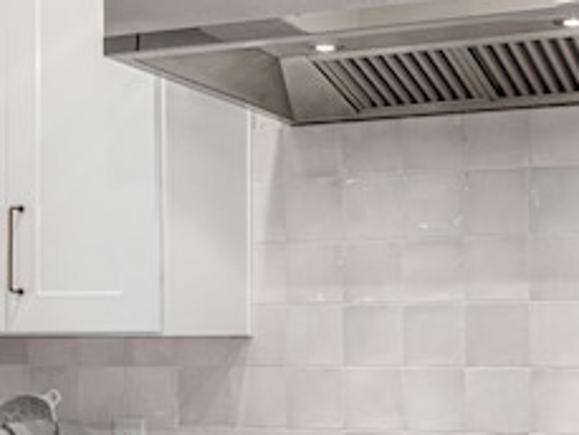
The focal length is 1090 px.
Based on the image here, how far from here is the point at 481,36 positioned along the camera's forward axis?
5.75ft

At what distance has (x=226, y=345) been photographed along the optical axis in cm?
241

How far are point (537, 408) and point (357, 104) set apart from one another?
70cm

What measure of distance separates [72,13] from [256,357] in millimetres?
770

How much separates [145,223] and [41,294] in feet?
0.88

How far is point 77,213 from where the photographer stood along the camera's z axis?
222 cm

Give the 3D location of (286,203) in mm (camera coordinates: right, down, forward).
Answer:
(-1, -28, 2365)

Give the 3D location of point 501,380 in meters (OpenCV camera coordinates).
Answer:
(0.41, 0.32, 2.09)

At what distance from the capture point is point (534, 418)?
6.74ft

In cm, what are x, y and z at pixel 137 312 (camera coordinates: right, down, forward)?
(-28, 18, 214)

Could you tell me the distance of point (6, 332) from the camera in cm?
228

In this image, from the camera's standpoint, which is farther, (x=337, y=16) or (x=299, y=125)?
(x=299, y=125)

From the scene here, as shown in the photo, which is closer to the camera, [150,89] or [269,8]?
[269,8]

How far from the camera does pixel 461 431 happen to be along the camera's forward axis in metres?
2.12

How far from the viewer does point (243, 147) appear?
2.41 meters

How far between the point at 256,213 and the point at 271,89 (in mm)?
315

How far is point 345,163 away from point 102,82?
491 mm

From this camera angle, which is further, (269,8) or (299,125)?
(299,125)

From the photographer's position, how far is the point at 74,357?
8.54ft

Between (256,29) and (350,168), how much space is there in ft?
1.93

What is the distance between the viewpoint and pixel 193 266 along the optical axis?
222 centimetres
